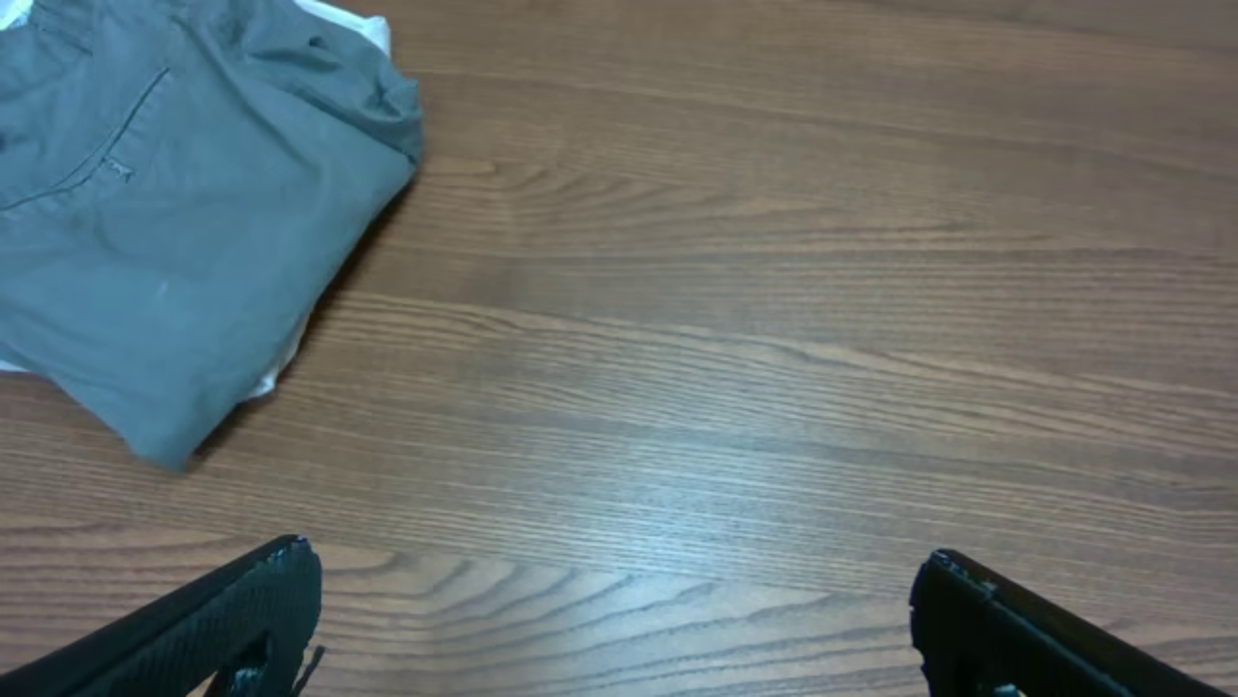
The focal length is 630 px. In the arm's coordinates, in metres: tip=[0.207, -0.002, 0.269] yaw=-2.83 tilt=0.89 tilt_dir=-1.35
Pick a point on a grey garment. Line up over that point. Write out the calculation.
Grey garment: at (213, 119)
Spot straight below the gripper: (561, 620)
Offset right in the image ≈ -0.220 m
Offset up in the image ≈ 0.266 m
Image right, in the arm's axes = (cos(yaw), sin(yaw)) = (cos(-2.83), sin(-2.83)) = (-0.952, -0.307)
Image up, in the arm's axes = (-sin(yaw), cos(yaw)) = (0.307, -0.952)
Move = offset right * image right + offset up * image up = -0.220 * (-0.952, -0.307) + 0.266 * (0.307, -0.952) = (0.291, -0.186) m
New position = tip + move = (0.207, -0.002) + (0.291, -0.186) = (0.498, -0.188) m
Distance to move = sqrt(0.291^2 + (-0.186)^2) = 0.345 m
Lined up already (within 0.02 m)? 0.345 >= 0.02, so no
